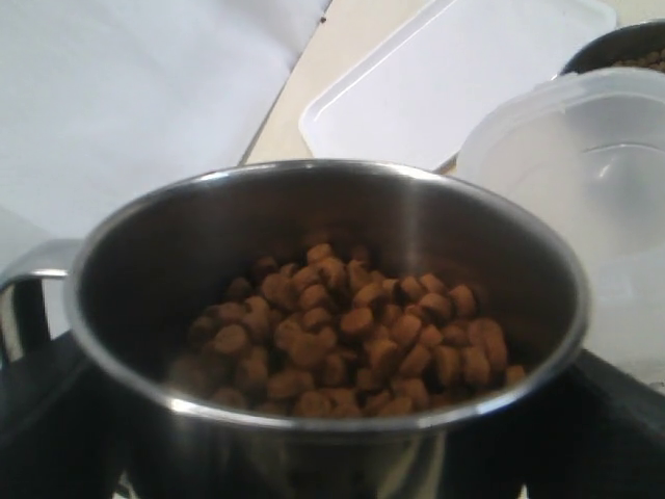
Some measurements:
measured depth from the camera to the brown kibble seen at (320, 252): 0.137 m
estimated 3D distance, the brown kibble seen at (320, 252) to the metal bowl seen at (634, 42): 0.266 m
